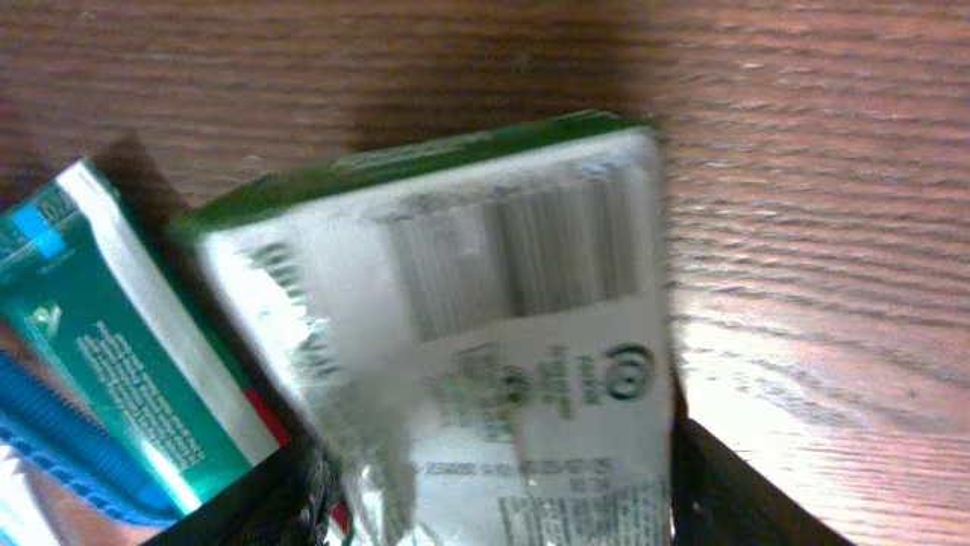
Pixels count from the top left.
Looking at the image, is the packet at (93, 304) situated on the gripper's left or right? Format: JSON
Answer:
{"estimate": "left"}
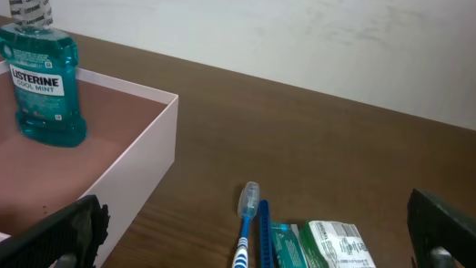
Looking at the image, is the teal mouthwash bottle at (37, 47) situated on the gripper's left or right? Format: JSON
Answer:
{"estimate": "left"}
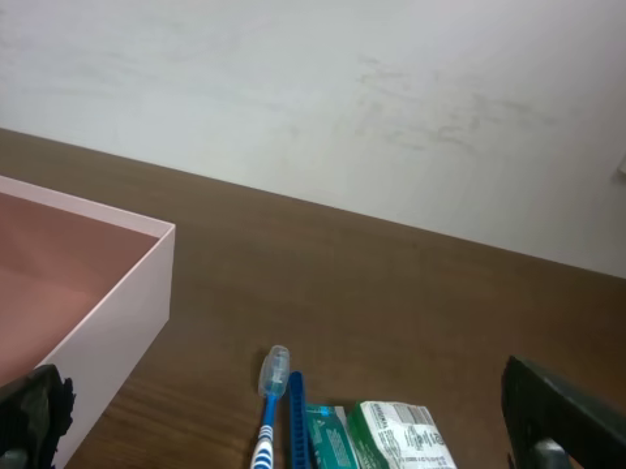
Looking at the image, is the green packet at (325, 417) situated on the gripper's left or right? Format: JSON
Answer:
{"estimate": "right"}
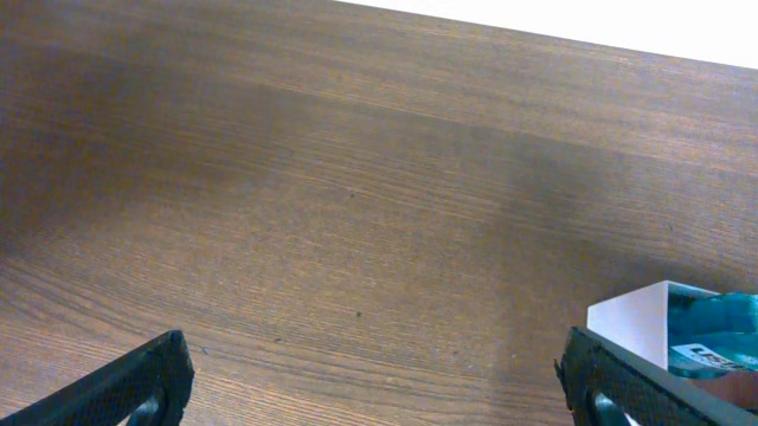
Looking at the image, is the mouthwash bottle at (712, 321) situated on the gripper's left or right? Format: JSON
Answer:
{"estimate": "right"}
